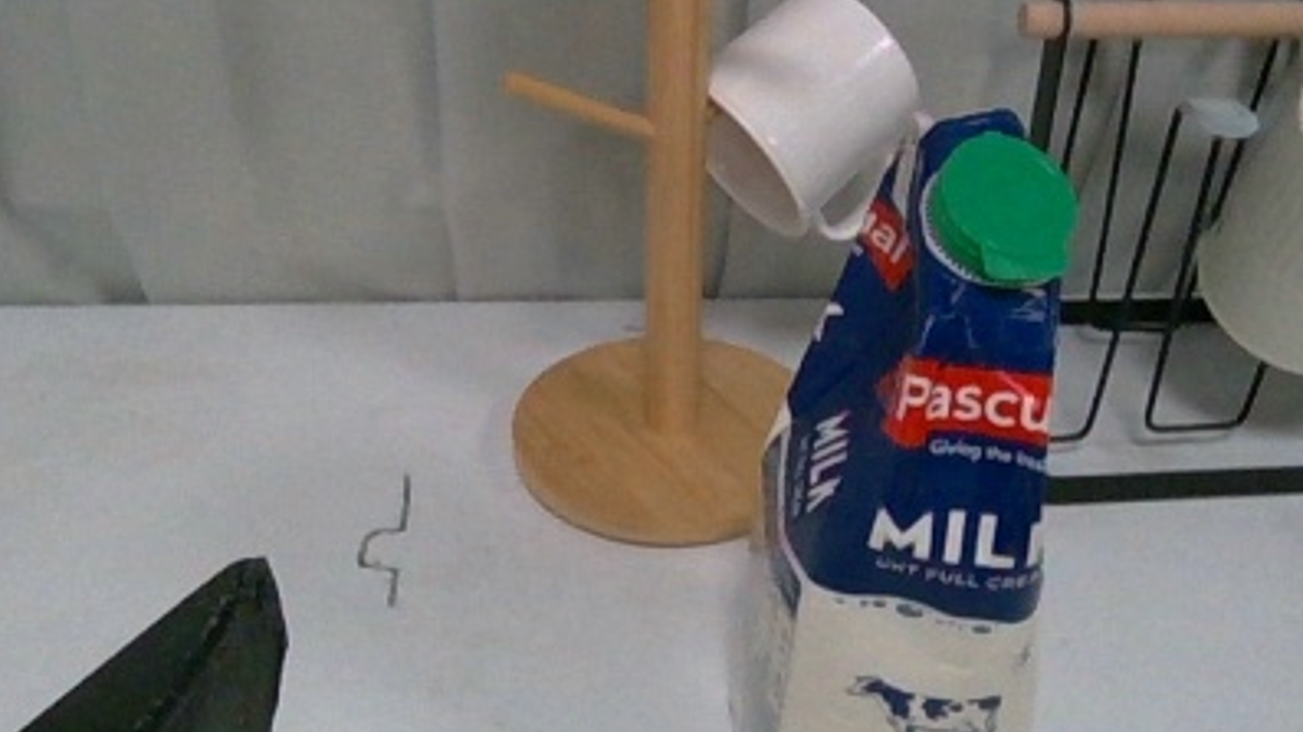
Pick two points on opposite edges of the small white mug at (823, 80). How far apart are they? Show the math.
True size ≈ 8.7 cm
Endpoints: (746, 212), (866, 8)
Size in pixels = √((866 - 746)² + (212 - 8)²) = 237 px
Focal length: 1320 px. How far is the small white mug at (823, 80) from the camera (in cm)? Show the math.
Distance = focal length × true size / size in pixels = 1320 × 8.7 / 237 = 48.5 cm
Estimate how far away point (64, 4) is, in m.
0.502
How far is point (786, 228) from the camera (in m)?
0.494
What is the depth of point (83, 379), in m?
0.567
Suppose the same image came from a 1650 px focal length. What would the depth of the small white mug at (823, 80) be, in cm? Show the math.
Distance = focal length × true size / size in pixels = 1650 × 8.7 / 237 = 60.6 cm
